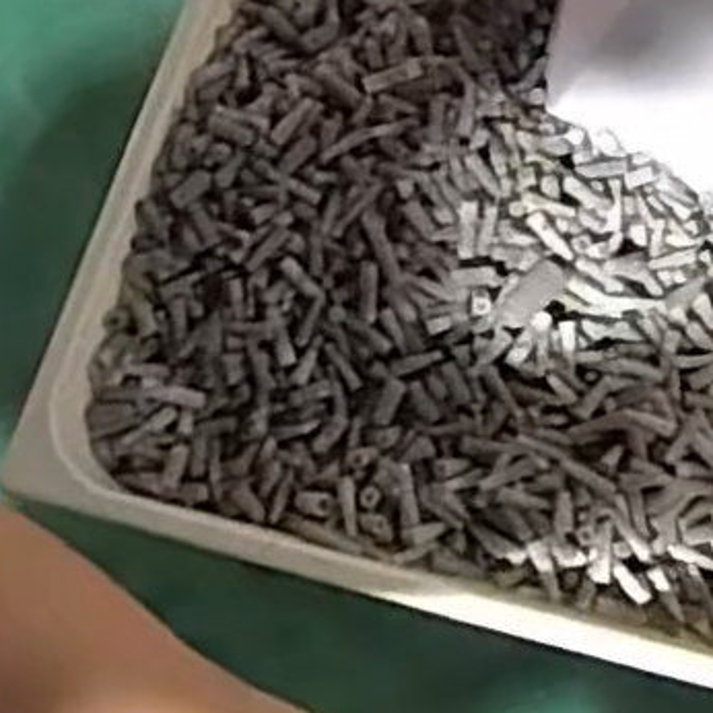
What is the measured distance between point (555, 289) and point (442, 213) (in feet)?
0.16

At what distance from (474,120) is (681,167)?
0.08m

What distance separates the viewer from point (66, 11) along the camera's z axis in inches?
40.35

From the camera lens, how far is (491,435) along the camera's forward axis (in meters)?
0.43

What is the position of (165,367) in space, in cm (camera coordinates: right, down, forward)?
(-6.6, 0.3, 45.0)

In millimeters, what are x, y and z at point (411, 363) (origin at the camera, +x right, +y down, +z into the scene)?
(20, 2, 441)

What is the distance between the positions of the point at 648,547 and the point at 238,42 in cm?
23.8

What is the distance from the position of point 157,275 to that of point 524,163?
0.14m

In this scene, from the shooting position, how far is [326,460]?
0.44m

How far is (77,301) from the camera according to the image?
0.44m

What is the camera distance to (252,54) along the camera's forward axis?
0.47 meters

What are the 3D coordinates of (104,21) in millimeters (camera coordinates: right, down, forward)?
(-203, -272, 1021)

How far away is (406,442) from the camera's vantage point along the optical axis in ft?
1.43

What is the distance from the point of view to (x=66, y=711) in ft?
0.96

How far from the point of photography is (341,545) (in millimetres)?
418

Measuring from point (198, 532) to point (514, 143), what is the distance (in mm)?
172

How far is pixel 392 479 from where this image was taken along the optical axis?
0.43 meters
